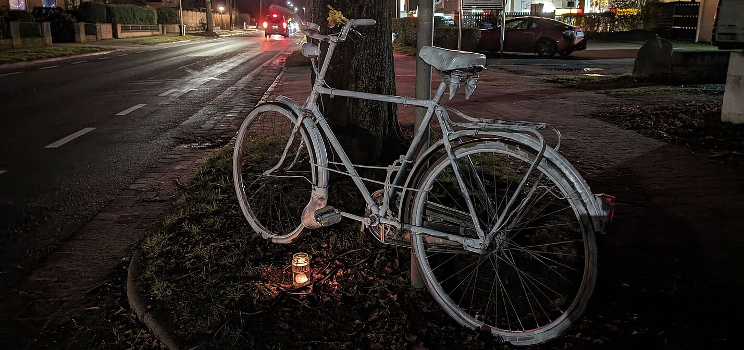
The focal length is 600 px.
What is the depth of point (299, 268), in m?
3.547
